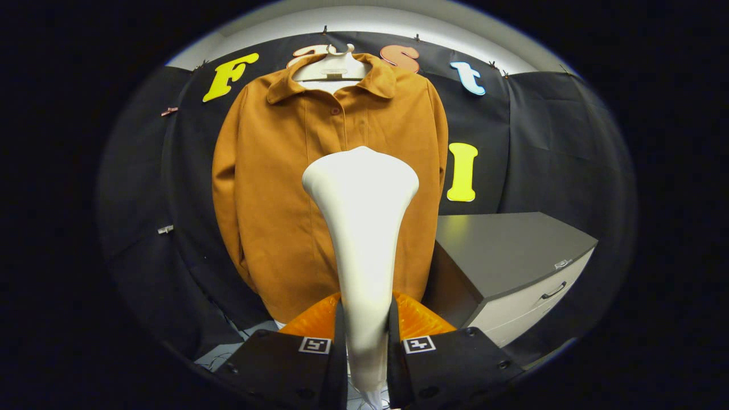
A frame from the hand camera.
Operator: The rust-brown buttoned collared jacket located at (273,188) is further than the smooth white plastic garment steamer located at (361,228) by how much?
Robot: ~16.1 cm
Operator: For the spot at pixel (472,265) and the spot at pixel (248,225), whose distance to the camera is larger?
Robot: the spot at pixel (248,225)
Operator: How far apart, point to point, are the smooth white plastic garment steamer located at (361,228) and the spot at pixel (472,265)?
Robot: ~21.4 cm
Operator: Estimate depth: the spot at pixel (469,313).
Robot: ~18.4 cm
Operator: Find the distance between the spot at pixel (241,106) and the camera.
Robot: ~23.4 cm
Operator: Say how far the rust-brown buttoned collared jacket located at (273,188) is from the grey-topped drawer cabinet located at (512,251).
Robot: ~44.0 cm
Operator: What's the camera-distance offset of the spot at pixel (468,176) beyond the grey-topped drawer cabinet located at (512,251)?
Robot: ~56.4 cm
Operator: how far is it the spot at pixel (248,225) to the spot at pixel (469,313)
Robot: ~37.7 cm
